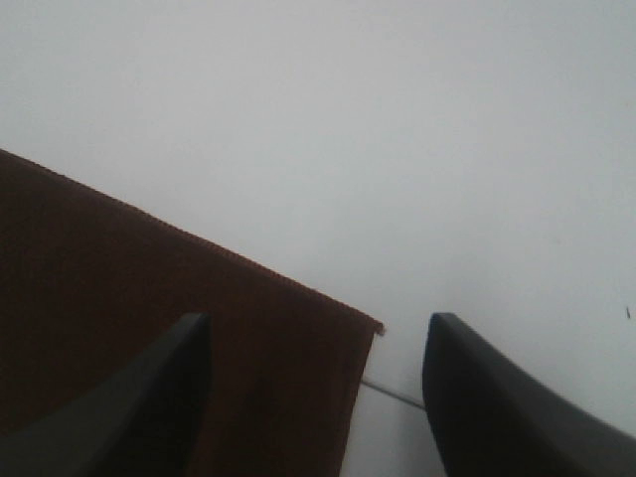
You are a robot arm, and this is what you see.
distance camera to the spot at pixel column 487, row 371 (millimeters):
90
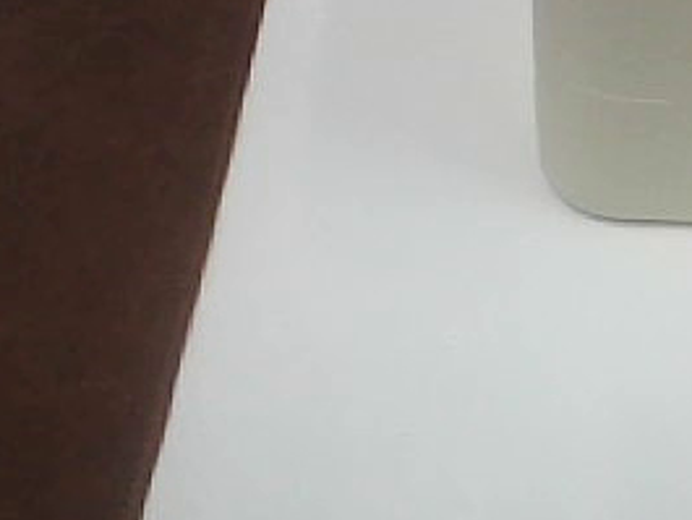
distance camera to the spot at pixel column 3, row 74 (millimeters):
538
